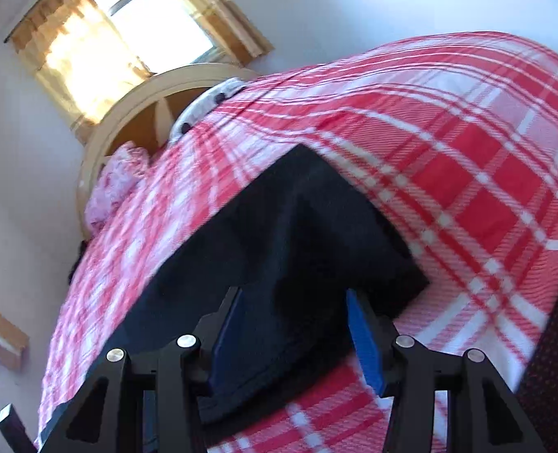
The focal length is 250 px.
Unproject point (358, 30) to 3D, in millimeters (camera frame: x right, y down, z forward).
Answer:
(513, -1316, 1245)

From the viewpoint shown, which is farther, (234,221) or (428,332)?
(234,221)

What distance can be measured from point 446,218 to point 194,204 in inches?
13.98

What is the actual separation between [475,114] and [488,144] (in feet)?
0.114

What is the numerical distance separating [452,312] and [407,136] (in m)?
0.124

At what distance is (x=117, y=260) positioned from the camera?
535mm

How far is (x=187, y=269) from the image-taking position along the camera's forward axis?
0.525 feet

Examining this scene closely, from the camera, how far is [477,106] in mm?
136

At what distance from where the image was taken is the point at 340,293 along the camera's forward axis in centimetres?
11.9

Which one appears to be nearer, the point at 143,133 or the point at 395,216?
the point at 395,216

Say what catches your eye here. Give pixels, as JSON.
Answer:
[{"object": "pants", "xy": [290, 231]}]

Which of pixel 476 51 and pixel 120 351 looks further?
pixel 476 51

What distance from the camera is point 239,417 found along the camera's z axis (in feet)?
0.368

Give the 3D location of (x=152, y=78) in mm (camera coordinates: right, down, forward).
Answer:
(-899, -1025, 1385)

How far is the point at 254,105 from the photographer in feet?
2.422

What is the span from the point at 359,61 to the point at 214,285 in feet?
1.756

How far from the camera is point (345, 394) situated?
10.0 centimetres

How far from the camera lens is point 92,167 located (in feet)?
4.885
